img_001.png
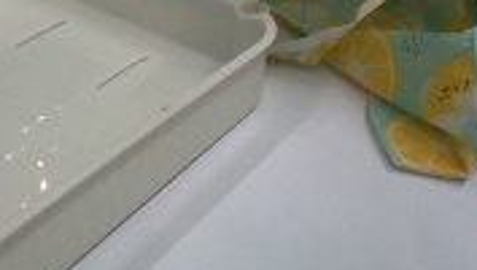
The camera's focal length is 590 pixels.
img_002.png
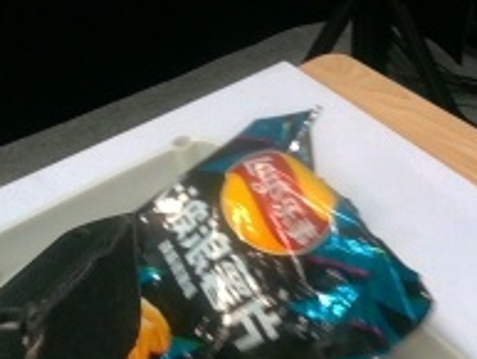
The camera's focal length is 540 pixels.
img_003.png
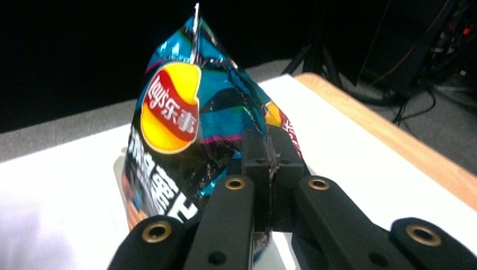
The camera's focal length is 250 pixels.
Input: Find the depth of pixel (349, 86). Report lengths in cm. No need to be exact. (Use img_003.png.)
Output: Depth: 142 cm.
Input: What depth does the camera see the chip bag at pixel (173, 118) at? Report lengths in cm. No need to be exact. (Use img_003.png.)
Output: Roughly 12 cm from the viewpoint.
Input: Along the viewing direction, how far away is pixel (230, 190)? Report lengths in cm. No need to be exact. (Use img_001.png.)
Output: Close to 24 cm.
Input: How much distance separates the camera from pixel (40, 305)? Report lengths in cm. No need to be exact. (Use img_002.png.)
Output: About 7 cm.
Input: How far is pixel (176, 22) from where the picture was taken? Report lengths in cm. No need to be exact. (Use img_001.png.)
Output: It's about 30 cm away.
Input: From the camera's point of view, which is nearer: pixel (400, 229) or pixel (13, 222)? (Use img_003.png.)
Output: It's pixel (400, 229).
